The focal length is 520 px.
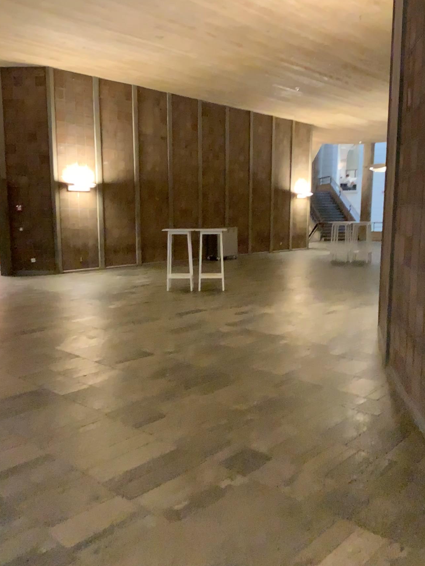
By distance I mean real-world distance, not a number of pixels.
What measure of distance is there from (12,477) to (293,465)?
1.64m

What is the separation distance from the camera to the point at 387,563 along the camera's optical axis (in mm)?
2269

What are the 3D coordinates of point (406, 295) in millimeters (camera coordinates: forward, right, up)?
(4174, 1550, -103)

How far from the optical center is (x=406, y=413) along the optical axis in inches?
153

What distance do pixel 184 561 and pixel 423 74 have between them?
136 inches

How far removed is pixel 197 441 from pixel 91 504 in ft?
3.06

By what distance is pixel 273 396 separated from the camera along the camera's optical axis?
4286 millimetres

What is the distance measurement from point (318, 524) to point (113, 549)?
0.98m

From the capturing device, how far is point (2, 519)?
2600mm

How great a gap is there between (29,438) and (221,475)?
4.48 ft

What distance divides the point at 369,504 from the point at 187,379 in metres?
2.22

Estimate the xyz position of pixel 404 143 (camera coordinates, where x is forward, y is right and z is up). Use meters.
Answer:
(3.93, 1.44, 1.05)

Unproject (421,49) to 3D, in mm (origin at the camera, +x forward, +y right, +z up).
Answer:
(3645, 1449, 1619)

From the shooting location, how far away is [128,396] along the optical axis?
4.25 meters

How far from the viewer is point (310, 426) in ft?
12.2

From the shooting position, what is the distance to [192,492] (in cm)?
286

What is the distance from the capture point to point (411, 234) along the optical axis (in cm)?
407

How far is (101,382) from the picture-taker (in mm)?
4575
